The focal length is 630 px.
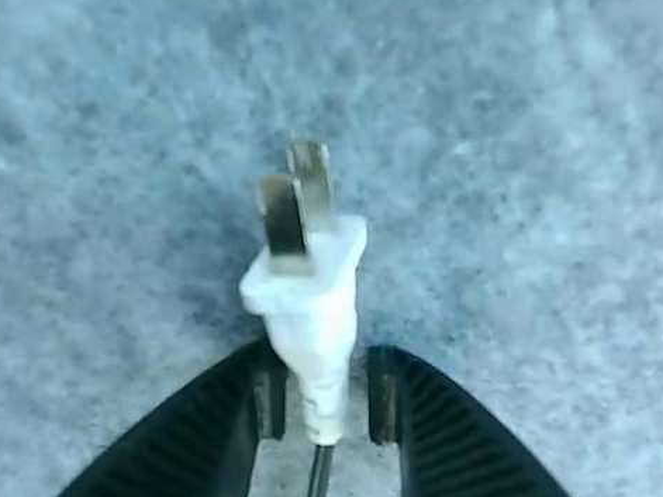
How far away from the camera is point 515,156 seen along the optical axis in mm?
97

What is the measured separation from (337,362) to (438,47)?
0.165 ft

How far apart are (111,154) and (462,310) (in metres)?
0.062

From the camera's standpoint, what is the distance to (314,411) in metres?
0.109

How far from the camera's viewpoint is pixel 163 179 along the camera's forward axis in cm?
9.9

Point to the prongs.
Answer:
(299,200)

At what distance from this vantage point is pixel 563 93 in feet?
0.305

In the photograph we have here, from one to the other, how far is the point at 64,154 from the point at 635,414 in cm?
10.9

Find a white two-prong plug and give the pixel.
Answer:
(307, 286)

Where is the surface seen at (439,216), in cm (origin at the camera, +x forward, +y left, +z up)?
(10.1, -1.7, 0.5)

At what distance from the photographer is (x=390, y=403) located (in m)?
0.107

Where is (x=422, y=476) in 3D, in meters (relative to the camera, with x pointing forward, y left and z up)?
(0.091, -0.013, -0.032)

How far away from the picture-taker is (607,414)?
118 mm

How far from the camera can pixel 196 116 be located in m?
0.095

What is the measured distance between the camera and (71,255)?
0.105 metres

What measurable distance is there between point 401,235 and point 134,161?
4.4cm

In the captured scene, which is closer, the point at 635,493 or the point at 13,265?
the point at 13,265

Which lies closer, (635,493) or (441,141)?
(441,141)
